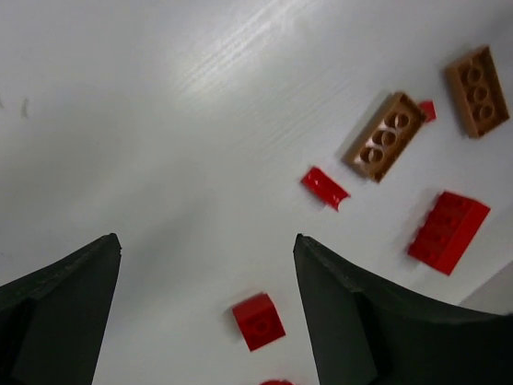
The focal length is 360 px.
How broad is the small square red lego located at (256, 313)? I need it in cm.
3.1 centimetres.
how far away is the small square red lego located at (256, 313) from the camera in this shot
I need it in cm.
27.3 centimetres.
